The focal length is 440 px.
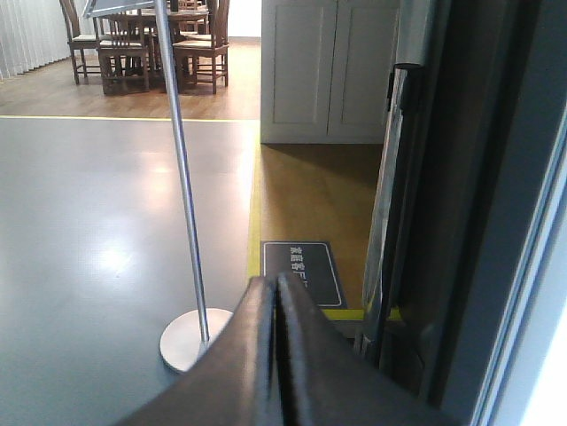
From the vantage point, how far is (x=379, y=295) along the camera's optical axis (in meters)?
1.17

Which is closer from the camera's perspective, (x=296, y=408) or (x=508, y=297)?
(x=296, y=408)

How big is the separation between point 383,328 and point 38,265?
1.33m

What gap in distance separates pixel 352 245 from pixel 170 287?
787 millimetres

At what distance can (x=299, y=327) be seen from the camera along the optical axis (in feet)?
0.29

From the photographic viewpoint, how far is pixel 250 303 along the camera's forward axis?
3.87 inches

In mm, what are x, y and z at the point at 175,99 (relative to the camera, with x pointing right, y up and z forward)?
(-238, 225, 1063)

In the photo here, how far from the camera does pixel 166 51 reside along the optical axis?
3.270 ft

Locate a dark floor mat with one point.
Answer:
[302,272]

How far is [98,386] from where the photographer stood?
1.24 m

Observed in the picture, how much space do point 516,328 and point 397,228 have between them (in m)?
0.63

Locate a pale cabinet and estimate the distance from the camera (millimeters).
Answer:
(324,72), 2952 millimeters

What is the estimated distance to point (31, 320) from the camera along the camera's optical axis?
4.814 feet

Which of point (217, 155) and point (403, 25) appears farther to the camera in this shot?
point (217, 155)

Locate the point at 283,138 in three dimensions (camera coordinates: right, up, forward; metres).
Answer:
(0.075, 0.392, 3.187)

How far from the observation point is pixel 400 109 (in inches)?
39.68

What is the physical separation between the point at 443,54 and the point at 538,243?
2.747 feet

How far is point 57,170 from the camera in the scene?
8.350 feet

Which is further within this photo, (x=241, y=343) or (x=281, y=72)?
(x=281, y=72)
